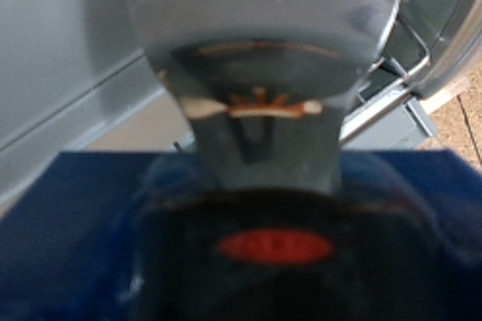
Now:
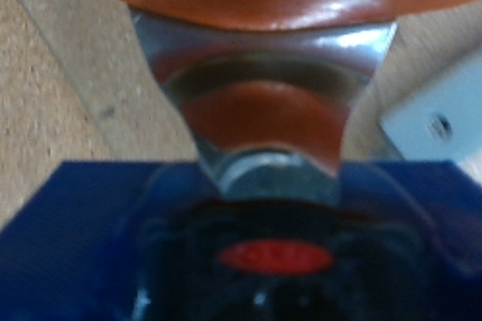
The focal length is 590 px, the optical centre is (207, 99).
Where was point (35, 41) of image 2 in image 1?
out of view
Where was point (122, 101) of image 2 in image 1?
out of view
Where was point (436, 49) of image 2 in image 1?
out of view
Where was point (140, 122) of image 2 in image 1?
out of view
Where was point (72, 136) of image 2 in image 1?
out of view
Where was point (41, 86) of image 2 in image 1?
out of view
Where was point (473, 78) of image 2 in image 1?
out of view
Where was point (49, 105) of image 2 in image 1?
out of view
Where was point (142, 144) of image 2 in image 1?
out of view
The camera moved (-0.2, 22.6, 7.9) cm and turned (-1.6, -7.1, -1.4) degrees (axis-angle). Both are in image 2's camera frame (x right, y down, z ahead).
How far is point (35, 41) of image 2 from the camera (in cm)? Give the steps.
Same point in image 1: out of view, so can't triangulate
Depth by eye ≈ 26.5 cm
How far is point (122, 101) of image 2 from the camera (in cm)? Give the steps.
Same point in image 1: out of view, so can't triangulate
Depth by eye ≈ 25.3 cm
